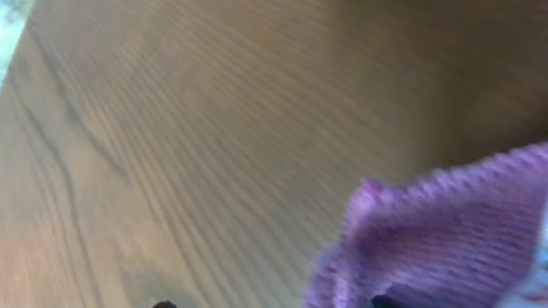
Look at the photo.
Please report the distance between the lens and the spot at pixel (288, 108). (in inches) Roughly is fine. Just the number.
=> 7
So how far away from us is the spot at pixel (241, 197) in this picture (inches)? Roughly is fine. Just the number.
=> 7
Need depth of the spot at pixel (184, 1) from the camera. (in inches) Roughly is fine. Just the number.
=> 11
